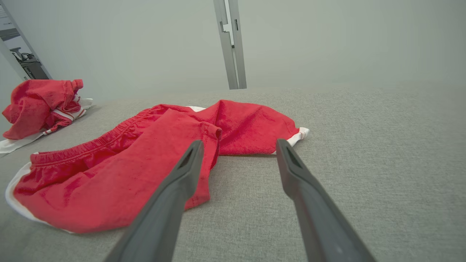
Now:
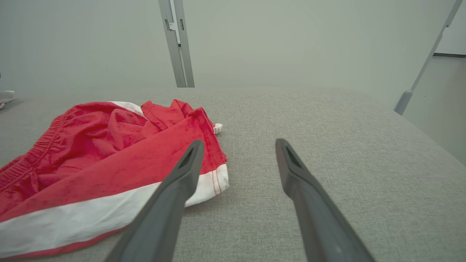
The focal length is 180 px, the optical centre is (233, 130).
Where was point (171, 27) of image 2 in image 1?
[225, 28]
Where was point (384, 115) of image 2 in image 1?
out of view
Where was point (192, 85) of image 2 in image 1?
[244, 86]
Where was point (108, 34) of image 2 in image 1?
[166, 41]
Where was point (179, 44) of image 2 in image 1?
[232, 45]
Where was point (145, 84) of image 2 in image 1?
[198, 88]
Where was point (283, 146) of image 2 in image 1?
on the gripper
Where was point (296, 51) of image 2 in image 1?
[363, 42]
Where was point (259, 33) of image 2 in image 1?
[320, 25]
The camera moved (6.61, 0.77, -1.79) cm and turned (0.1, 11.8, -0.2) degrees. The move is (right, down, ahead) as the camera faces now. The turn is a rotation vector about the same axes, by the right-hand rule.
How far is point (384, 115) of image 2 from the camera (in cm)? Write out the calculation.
Match in image 1: out of view, so can't triangulate
Depth ≈ 34.7 cm
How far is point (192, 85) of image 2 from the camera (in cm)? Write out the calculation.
Match in image 1: (244, 86)
Lens distortion: small
With the camera's turn undone = (244, 86) rotated by (-0.1, -11.8, 0.2) degrees = (207, 86)
Disparity in x = 207 - 192 = 15 px
Pixels from centre = 207 - 233 = -26 px
Depth = (focal length · move right - pixels from centre · move ahead) / disparity = (180 · 6.61 - (-26) · (-1.79)) / 15 = (1189.8 - 46.54) / 15 = 1143.26 / 15 = 76.2 cm
